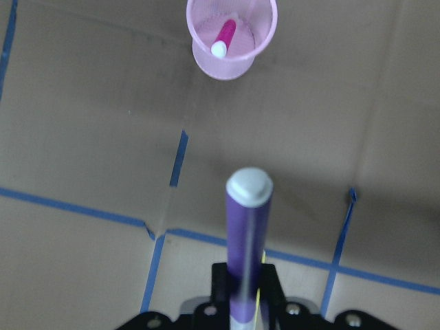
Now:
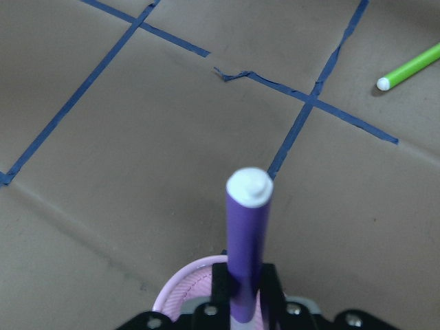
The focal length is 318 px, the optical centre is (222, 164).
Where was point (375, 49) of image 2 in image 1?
out of view
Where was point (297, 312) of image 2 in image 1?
on the gripper
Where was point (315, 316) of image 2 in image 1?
on the gripper
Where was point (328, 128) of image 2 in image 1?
out of view
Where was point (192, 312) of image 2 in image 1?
on the gripper
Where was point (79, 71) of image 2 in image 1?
out of view
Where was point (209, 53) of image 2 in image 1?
out of view
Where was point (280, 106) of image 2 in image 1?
out of view
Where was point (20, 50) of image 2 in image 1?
out of view
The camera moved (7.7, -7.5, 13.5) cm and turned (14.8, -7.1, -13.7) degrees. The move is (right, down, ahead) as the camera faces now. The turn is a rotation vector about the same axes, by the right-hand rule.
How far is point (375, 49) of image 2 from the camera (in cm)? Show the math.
Match in image 1: out of view, so can't triangulate
Estimated depth: about 38.3 cm
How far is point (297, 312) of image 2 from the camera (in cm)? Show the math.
Match in image 1: it moves with the camera, so can't triangulate
Estimated depth: about 11.1 cm
